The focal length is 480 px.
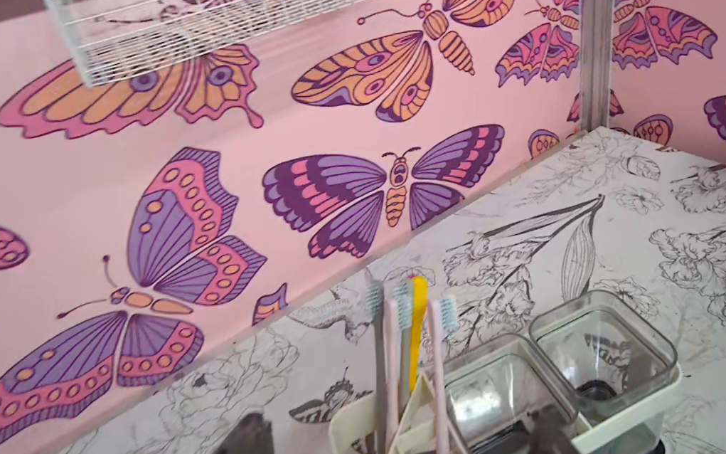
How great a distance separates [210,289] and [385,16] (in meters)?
0.355

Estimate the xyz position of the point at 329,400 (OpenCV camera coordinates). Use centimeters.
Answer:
(-2.9, 15.1, 48.0)

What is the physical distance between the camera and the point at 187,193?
0.509m

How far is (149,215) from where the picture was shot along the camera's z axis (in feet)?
1.636

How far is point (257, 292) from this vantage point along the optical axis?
0.591 meters

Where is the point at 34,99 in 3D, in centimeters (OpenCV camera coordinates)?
(-27.4, -10.3, 41.7)

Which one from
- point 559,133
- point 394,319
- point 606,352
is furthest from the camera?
point 559,133

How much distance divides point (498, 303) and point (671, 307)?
16.9 cm

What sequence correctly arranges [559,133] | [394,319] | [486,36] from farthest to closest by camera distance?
[559,133] → [486,36] → [394,319]

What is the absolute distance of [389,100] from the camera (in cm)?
58.9

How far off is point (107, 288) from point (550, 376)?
0.418 meters

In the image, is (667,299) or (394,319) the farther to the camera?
(667,299)

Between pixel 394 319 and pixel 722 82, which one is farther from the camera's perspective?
pixel 722 82

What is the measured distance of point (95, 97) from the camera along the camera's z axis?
1.436 feet

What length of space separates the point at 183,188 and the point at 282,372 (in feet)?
0.669

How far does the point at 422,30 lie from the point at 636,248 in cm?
35.5

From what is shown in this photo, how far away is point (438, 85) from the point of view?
61.8 cm

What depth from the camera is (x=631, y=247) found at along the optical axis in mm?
537

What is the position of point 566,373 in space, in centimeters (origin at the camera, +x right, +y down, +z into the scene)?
(14.4, 9.5, 33.8)

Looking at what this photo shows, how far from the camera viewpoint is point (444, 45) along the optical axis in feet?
1.972

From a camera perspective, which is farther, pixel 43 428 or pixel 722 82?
pixel 722 82

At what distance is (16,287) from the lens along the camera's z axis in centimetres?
46.4

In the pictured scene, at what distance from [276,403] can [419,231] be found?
29.2 cm
